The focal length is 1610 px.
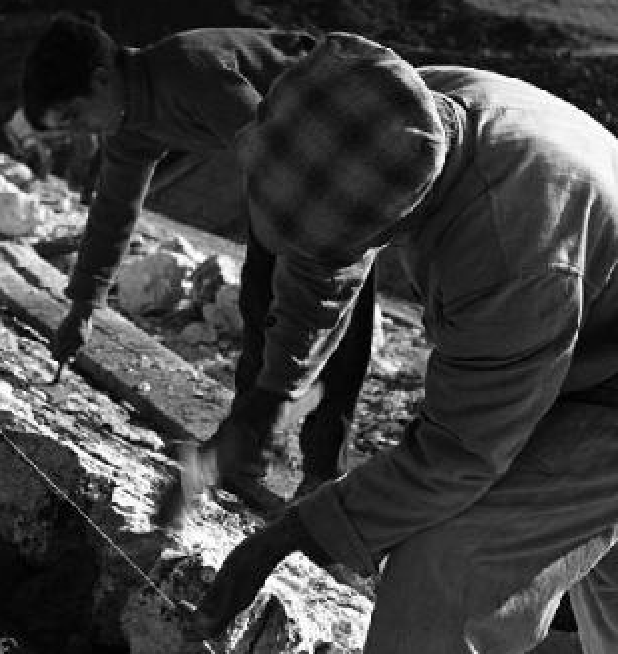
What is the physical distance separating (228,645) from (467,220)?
0.99m

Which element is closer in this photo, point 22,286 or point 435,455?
point 435,455

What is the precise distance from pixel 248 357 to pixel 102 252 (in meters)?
0.50

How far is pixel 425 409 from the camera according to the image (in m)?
2.41

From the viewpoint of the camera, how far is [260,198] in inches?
89.7

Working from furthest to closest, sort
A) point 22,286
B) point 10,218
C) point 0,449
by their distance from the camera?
1. point 10,218
2. point 22,286
3. point 0,449

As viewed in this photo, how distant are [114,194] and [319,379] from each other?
2.52ft

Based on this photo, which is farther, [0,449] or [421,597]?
[0,449]

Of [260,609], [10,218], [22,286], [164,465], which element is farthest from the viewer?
[10,218]

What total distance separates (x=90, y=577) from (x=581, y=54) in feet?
44.4

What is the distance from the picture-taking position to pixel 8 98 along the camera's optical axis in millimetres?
15971

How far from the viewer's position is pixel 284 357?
3.41 meters

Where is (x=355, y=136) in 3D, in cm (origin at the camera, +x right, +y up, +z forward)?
(6, 25, 215)

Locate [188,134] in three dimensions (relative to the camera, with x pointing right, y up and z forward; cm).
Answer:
(-32, 50, 423)

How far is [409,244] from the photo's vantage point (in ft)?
7.74

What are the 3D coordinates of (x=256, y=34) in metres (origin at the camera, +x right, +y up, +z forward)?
(-0.14, 0.79, 4.37)

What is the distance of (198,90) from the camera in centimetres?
412

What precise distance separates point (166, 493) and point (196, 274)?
437cm

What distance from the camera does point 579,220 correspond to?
2.31 m

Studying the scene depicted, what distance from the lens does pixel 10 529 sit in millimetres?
3318

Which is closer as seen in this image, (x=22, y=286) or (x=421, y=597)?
(x=421, y=597)

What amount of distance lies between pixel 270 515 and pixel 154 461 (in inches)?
13.9

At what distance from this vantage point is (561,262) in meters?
2.27
